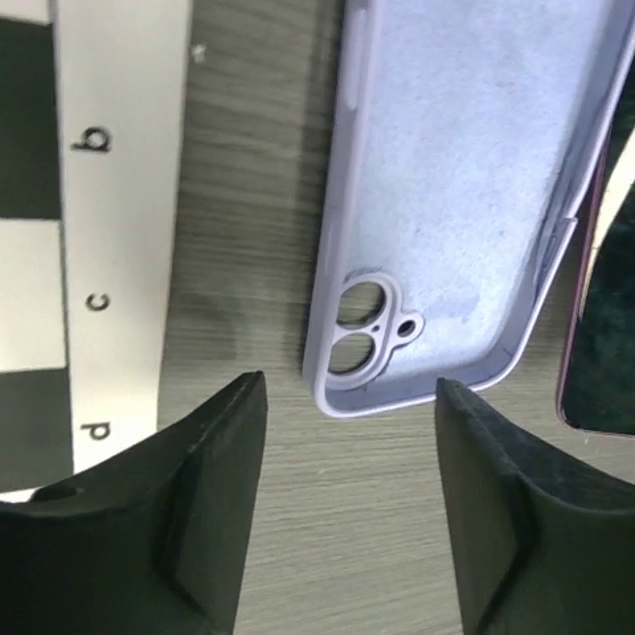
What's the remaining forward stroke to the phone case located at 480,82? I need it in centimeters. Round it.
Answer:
5 cm.
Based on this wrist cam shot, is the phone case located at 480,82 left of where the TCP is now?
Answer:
No.
